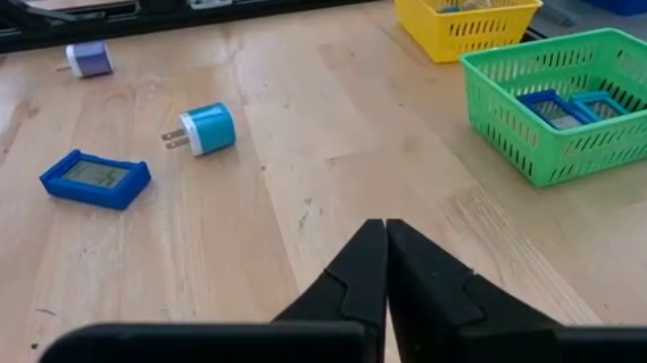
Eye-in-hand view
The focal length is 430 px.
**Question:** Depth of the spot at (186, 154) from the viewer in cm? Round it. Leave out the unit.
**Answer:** 34

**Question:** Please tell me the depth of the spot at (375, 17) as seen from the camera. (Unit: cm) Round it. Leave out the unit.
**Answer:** 53

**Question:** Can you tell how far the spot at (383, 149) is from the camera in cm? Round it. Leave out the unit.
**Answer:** 33

